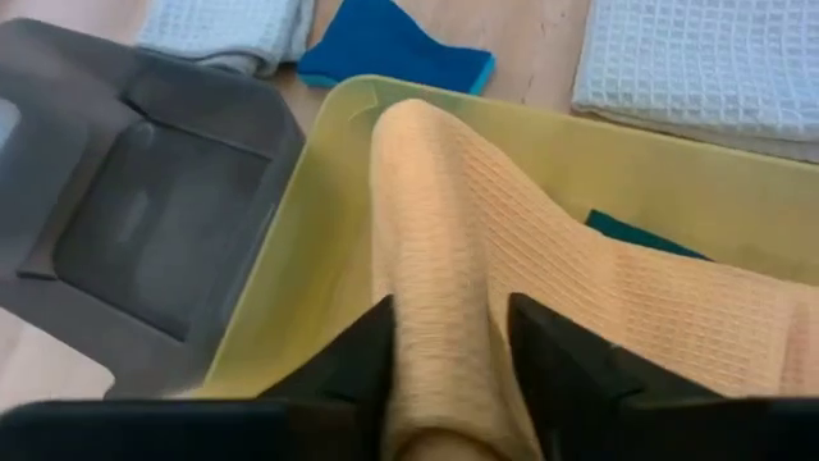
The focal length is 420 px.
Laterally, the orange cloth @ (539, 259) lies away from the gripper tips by 0.034 m right.
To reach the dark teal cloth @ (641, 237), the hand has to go right.
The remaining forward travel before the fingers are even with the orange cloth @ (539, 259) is 0.037 m.
